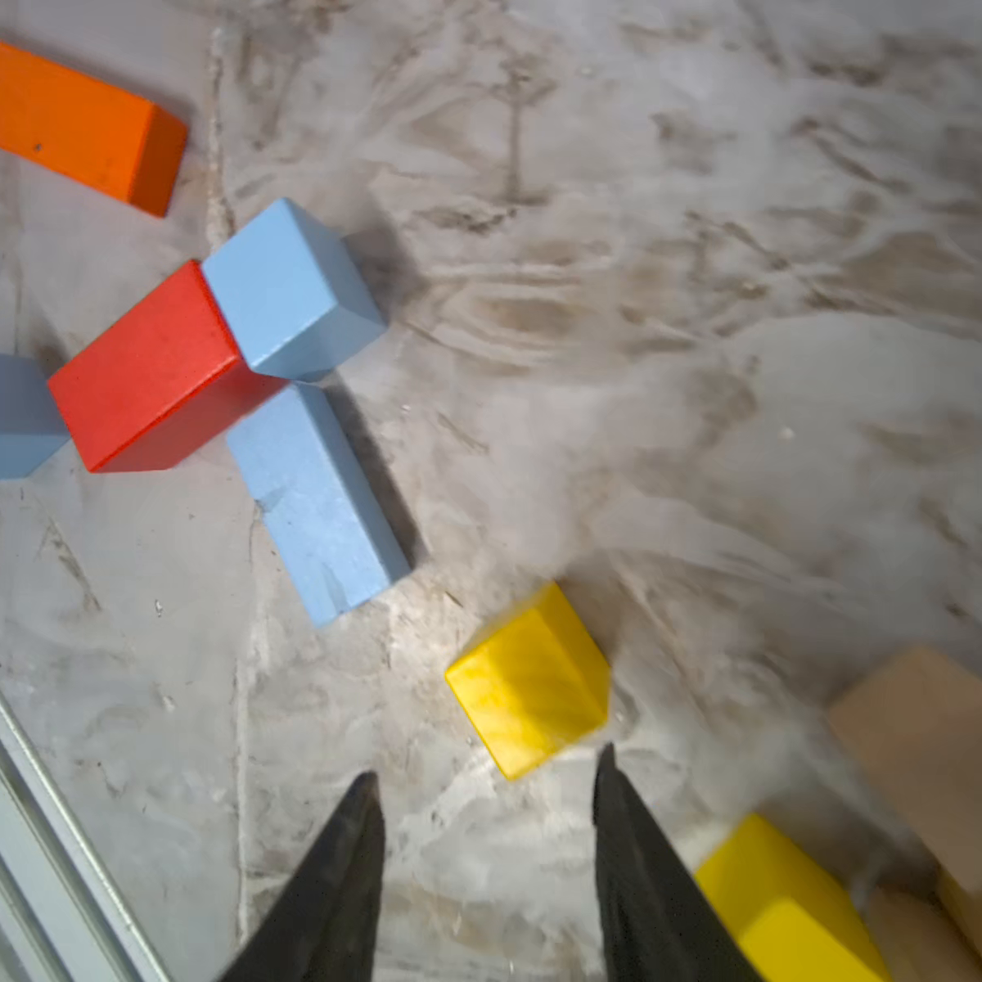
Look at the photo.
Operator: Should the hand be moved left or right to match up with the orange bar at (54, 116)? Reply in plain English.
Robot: The lateral correction needed for the orange bar at (54, 116) is to the left.
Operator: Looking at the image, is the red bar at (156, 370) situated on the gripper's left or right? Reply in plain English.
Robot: The red bar at (156, 370) lies to the gripper's left.
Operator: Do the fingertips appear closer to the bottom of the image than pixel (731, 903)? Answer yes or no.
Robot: No.
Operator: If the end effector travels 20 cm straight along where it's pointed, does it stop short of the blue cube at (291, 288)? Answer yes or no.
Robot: no
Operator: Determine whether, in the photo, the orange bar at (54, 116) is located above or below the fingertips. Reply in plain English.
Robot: The orange bar at (54, 116) appears above the fingertips in the photo.
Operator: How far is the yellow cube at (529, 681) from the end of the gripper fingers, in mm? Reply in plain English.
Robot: Measured from the fingertips, the yellow cube at (529, 681) is 35 mm away.
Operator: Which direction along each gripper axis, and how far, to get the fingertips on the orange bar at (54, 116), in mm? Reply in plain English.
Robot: Using the gripper's own axes, the move from the fingertips to the orange bar at (54, 116) is 137 mm left, 108 mm up and 137 mm forward.
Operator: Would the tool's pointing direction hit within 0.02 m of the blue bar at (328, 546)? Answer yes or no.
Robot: no
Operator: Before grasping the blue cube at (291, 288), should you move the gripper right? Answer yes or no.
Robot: no
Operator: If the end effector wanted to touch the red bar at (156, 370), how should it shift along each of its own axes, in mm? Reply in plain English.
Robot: In the end effector's own frame, reaching the red bar at (156, 370) takes a move of 92 mm left, 48 mm up and 83 mm forward.
